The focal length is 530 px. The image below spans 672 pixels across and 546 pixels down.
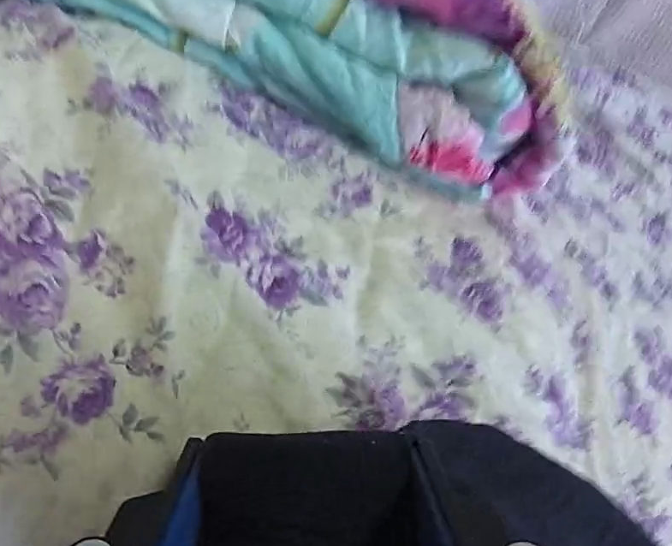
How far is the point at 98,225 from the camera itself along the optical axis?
0.151 meters

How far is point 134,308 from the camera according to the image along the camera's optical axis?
0.463 ft

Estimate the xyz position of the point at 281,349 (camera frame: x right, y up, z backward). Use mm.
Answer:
(-17, -23, -157)

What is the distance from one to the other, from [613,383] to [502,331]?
0.373 ft

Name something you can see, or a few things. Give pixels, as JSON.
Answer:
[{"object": "dark navy pants", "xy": [553, 514]}]

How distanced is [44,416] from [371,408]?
0.319 ft

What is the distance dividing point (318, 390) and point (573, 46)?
1.958 ft

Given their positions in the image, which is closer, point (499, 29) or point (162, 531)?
point (162, 531)

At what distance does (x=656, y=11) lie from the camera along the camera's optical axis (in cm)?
51.5

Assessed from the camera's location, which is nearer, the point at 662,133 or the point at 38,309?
the point at 38,309

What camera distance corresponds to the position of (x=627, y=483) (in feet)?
0.746

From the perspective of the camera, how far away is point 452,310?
0.208m

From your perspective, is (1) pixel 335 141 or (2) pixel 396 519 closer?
(2) pixel 396 519

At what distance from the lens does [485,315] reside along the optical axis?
0.219 m

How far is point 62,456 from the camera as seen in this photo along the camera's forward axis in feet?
0.356

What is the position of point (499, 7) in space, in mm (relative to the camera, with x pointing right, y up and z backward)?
(78, 126, -217)

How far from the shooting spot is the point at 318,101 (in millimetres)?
242

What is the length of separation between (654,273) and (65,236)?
0.499 meters
